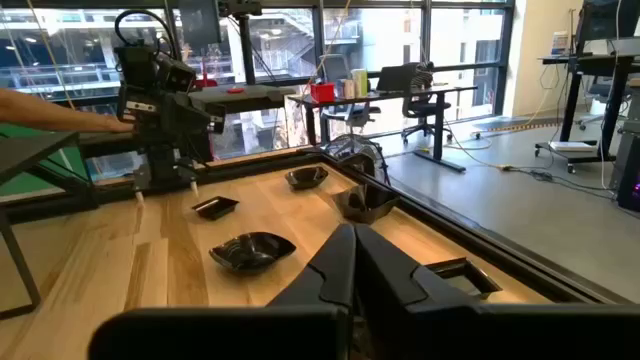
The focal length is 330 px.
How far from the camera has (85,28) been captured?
9.652 feet

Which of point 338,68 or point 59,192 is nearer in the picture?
point 59,192

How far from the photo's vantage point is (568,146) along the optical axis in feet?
10.41

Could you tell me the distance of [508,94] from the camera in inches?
179.12

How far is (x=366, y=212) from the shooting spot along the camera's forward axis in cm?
50.0

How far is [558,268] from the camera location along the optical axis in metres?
1.74

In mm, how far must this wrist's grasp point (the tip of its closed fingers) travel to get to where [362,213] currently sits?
397

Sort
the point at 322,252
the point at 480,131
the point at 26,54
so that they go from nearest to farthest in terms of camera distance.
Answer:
1. the point at 322,252
2. the point at 26,54
3. the point at 480,131

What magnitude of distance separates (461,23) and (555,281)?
183.04 inches

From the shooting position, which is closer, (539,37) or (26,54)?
(26,54)

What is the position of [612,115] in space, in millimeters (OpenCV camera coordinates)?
(2519, -574, 2814)

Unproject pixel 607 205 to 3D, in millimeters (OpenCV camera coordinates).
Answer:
(2083, 182, 2368)

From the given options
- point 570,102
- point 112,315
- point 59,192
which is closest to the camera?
point 112,315

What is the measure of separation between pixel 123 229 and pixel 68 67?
337.7 centimetres

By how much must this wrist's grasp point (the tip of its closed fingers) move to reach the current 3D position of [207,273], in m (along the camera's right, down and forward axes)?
(-0.161, 0.099, 0.302)

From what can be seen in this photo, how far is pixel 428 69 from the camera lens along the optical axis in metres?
3.11

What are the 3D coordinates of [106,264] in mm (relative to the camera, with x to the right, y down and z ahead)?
(-302, 115, 442)

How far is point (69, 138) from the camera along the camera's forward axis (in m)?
0.54

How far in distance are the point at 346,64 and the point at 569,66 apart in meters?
2.19

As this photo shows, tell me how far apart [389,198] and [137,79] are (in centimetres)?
47.8

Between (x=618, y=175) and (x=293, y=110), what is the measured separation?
9.638 ft

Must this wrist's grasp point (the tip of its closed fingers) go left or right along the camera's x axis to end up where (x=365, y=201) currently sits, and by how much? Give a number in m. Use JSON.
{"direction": "right", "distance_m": 0.059}

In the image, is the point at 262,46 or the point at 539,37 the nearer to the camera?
the point at 262,46

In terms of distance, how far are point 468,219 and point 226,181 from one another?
2.04 meters

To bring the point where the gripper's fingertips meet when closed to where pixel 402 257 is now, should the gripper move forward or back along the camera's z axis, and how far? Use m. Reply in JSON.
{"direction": "back", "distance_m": 0.031}

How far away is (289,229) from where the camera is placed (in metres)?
0.51

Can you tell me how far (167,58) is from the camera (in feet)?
1.78
